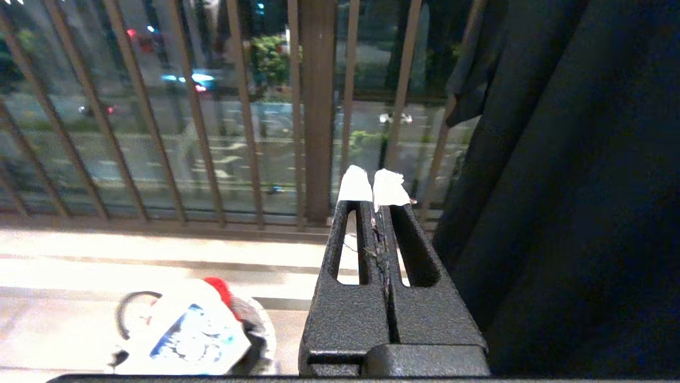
Operator: Would the balcony railing seen at (x=314, y=106) be more than 52 cm from the camera in this shot?
1. Yes 2. No
Robot: 1. Yes
Operator: Can you tell me which is farther away, the laundry basket seen at (x=260, y=329) or pixel (x=270, y=214)?
1. pixel (x=270, y=214) 2. the laundry basket seen at (x=260, y=329)
Robot: 1. pixel (x=270, y=214)
Operator: From the camera, how far is pixel (x=75, y=226)?
1. 65.1 cm 2. 119.6 cm
Robot: 2. 119.6 cm
